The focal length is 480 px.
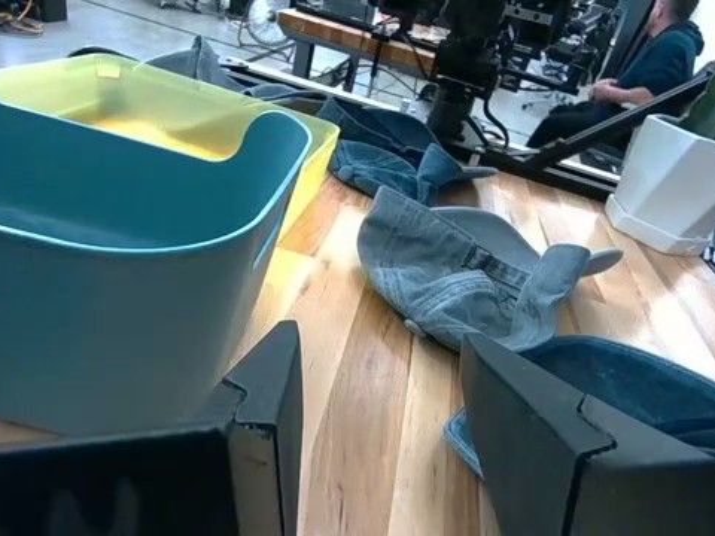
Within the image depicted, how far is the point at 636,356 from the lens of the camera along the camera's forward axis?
0.284 meters

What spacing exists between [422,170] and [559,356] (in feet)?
0.892

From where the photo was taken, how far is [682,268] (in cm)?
57.5

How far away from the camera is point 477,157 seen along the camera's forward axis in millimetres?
711

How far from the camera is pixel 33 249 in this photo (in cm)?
16.1

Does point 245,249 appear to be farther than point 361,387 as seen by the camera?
No

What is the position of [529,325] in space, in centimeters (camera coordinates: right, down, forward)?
(11.3, 3.8, 31.3)

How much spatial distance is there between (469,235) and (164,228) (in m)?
0.253

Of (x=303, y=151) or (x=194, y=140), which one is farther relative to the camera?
(x=194, y=140)

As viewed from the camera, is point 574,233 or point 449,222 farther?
point 574,233

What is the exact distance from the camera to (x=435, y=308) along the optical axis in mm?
325

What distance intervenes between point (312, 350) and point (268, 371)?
0.226 metres

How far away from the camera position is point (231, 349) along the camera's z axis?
0.851ft

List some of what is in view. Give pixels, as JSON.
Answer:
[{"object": "seated person", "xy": [644, 67]}]

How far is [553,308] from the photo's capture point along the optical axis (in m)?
0.303

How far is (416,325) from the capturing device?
33.1cm

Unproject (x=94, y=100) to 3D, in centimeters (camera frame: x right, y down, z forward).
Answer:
(-26.8, -17.1, 49.8)

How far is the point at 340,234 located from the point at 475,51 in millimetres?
360
